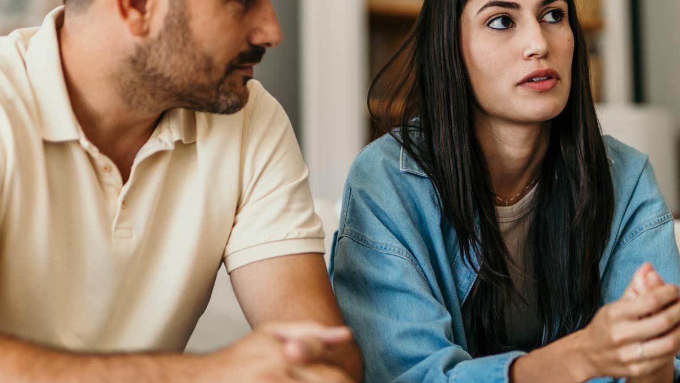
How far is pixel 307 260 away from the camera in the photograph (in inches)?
51.3

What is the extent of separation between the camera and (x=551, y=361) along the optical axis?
1219 mm

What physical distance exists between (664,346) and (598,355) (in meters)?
0.08

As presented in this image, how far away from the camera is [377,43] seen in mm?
3393

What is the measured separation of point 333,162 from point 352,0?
0.53m

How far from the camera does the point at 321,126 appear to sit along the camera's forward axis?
3321 mm

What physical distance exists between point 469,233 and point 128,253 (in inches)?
19.5

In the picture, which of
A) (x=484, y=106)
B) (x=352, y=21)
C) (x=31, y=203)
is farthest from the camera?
(x=352, y=21)

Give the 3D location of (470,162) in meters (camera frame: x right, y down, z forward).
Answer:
(0.20, -0.04, 1.47)

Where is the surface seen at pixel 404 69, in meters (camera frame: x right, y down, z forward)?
(0.11, -0.20, 1.61)

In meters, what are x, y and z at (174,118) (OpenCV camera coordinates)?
(-0.22, -0.10, 1.30)

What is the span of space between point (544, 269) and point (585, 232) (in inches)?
3.3

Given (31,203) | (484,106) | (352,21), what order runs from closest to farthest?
(31,203), (484,106), (352,21)

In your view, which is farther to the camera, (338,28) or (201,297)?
(338,28)

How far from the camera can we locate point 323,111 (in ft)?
10.9

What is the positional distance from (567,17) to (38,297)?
0.89 meters

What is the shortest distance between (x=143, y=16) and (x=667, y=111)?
2.44m

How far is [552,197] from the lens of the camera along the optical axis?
1.53 meters

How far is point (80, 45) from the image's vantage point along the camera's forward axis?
48.8 inches

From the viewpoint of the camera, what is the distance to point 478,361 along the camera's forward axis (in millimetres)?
1275

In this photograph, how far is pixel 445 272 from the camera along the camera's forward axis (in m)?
1.43

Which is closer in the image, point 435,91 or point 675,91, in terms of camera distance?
point 435,91

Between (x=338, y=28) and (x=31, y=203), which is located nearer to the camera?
(x=31, y=203)
